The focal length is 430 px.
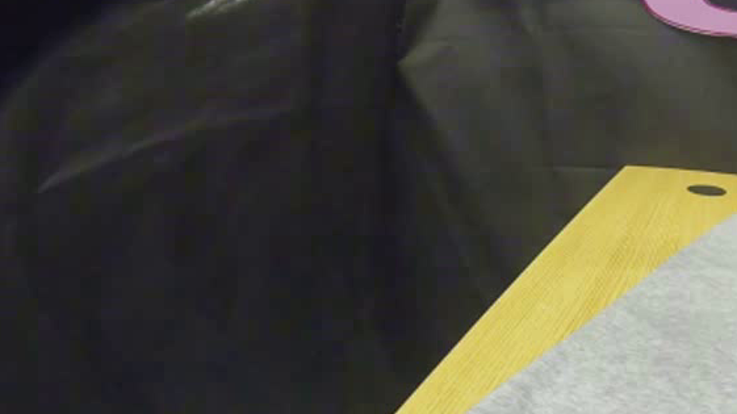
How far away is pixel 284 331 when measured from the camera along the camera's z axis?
51.9 centimetres

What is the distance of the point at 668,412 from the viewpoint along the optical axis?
0.128 metres

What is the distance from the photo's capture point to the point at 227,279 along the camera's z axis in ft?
1.500

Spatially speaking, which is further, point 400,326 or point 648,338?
point 400,326

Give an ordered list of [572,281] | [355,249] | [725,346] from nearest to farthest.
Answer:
1. [725,346]
2. [572,281]
3. [355,249]

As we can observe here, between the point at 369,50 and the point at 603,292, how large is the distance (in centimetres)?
49.6

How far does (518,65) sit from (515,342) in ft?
1.791

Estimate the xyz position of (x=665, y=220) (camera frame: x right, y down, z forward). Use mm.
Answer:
(289, 1, 343)

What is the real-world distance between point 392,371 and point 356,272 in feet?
0.696

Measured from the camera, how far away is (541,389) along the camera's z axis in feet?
0.554

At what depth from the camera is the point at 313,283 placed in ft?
1.814

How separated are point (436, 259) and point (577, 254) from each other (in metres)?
0.430

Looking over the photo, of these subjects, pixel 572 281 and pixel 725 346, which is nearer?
pixel 725 346

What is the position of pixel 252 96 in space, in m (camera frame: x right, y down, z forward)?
(-0.135, -0.140, 0.438)

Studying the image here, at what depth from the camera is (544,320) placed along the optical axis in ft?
0.791

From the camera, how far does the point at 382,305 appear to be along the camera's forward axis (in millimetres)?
664

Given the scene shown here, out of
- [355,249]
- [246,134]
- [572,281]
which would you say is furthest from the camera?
[355,249]

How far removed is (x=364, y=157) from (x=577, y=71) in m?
0.350

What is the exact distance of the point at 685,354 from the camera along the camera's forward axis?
157mm

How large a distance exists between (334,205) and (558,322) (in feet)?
1.280

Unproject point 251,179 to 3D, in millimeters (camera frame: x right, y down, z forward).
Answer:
(-133, -41, 462)

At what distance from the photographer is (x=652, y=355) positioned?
166mm

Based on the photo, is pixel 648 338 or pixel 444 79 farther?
pixel 444 79
